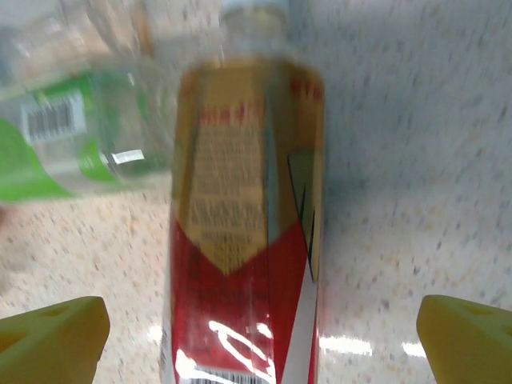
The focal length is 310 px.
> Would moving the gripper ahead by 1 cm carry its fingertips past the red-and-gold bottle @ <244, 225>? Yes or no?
No
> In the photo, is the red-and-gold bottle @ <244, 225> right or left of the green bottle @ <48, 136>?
Right
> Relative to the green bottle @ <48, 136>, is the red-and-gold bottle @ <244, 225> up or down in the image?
Down
